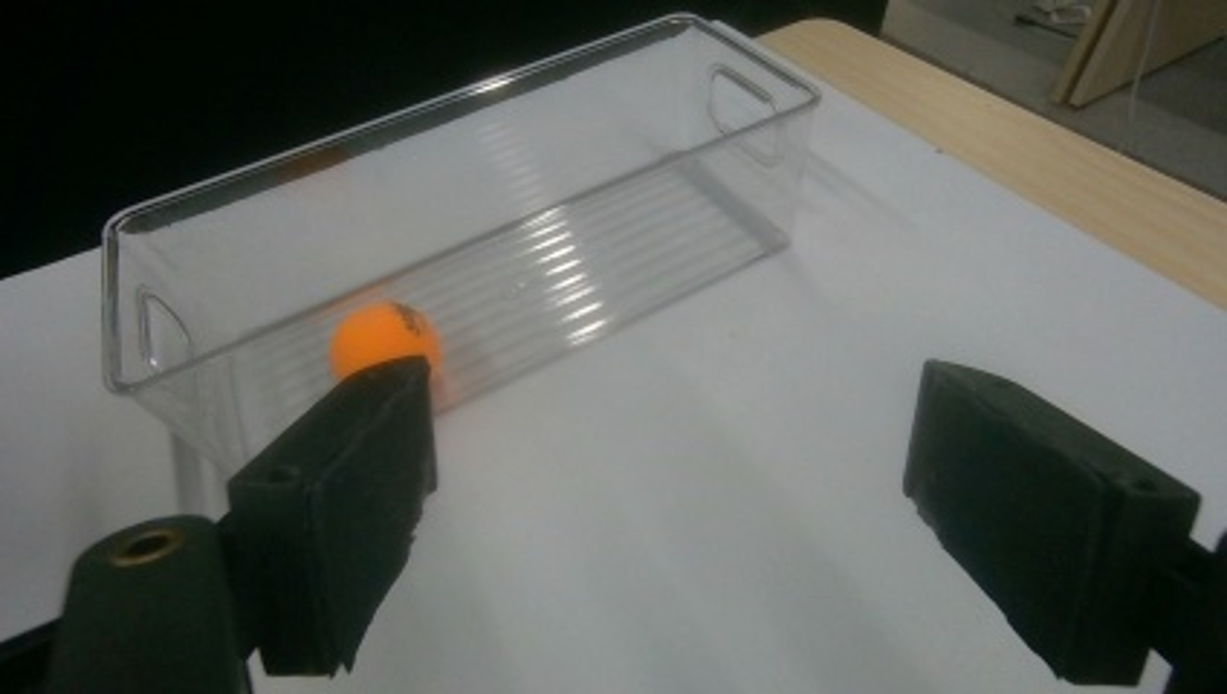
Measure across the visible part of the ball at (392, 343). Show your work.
Actual span ≈ 3.7 cm
Opposite edges: (334, 338), (441, 348)
Span in the image = √((441 - 334)² + (348 - 338)²) = 107 px
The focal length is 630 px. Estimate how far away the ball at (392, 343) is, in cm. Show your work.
Distance = focal length × actual span / span in the image = 630 × 3.7 / 107 = 21.8 cm
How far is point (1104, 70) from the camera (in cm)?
139.0
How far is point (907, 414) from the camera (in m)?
0.232
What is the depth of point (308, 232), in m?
0.271
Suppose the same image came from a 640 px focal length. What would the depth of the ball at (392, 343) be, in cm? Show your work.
Distance = focal length × actual span / span in the image = 640 × 3.7 / 107 = 22.1 cm
